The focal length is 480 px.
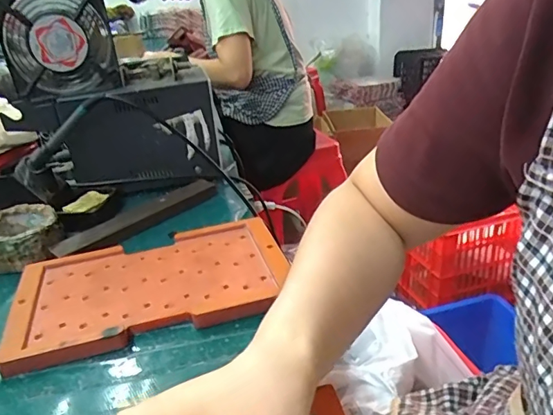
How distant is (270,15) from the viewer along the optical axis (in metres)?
1.283

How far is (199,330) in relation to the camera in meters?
0.383

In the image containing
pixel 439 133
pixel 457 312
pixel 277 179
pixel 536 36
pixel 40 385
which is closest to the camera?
pixel 536 36

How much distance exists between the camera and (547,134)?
0.225 metres

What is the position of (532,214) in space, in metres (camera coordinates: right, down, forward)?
(0.130, 0.004, 0.245)

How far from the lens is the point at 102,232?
51.2cm

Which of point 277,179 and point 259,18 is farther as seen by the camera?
point 277,179

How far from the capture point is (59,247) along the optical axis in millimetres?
482

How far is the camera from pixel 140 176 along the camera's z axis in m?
0.610

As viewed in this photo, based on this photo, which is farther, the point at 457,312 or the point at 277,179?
the point at 277,179

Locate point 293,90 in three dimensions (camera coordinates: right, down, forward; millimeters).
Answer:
(49, -336, 1374)

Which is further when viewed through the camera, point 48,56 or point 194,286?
point 48,56

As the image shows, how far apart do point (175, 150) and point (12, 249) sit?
22.6cm

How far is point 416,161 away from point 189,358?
0.216m

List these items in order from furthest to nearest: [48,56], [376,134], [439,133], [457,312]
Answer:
[376,134]
[457,312]
[48,56]
[439,133]

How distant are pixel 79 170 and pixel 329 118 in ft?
6.005

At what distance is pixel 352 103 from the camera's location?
105.76 inches

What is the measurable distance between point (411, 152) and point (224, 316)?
194 millimetres

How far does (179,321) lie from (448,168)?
0.238 m

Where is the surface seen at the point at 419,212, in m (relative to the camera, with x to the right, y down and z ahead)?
(0.098, 0.003, 0.330)

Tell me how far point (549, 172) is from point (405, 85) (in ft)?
8.827

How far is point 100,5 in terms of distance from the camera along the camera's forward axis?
56.2 cm

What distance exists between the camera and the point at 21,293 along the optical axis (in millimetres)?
415
